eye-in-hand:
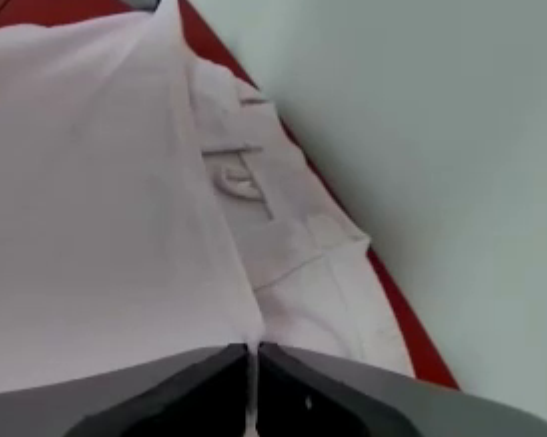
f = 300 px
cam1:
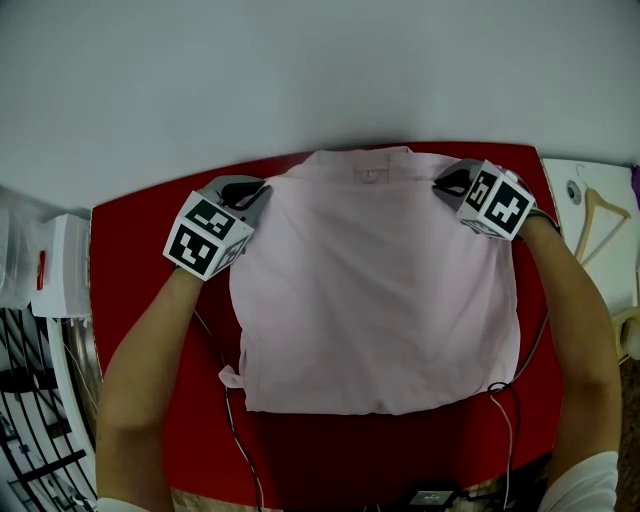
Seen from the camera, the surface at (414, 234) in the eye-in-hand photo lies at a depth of 17 cm.
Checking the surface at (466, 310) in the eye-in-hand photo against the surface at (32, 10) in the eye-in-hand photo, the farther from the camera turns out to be the surface at (32, 10) in the eye-in-hand photo.
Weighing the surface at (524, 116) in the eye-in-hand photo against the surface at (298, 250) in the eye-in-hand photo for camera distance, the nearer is the surface at (524, 116) in the eye-in-hand photo.
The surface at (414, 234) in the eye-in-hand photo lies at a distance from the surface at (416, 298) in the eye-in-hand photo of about 4 cm.
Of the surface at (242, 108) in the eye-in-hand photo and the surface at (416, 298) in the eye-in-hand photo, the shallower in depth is the surface at (416, 298) in the eye-in-hand photo.
